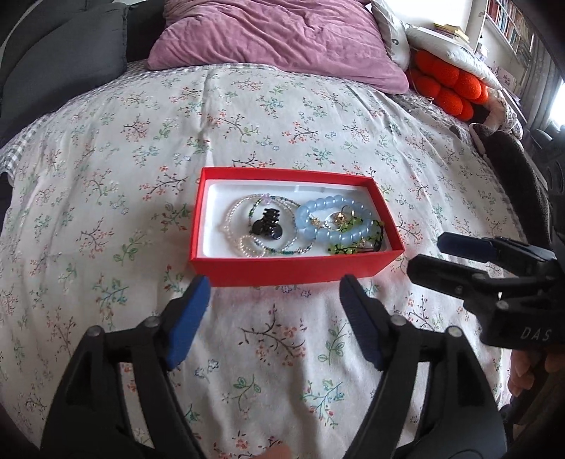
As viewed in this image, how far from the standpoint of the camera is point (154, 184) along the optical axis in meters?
0.23

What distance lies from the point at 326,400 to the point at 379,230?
0.541 ft

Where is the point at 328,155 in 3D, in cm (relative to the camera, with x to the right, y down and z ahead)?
(8.0, -9.7, 29.8)

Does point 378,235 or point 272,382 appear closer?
point 272,382

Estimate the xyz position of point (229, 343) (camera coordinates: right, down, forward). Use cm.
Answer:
(-3.5, 9.8, 15.5)

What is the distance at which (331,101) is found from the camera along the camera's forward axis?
36.3 centimetres

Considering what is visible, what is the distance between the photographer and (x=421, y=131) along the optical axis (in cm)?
38.6

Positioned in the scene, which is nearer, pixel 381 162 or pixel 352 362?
pixel 352 362

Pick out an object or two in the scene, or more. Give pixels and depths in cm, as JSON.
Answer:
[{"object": "shallow red cardboard box", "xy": [293, 270], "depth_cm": 16.5}]

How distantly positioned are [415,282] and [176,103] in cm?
38.7

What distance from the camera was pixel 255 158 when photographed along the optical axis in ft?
0.90

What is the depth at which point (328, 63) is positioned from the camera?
18.69 inches

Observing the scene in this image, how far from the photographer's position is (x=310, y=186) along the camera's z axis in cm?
21.2

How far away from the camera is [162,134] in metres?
0.28

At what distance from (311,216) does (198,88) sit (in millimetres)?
311

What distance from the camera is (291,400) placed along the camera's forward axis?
13.2cm

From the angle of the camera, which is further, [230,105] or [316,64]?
[316,64]

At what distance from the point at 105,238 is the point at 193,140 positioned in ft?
0.59
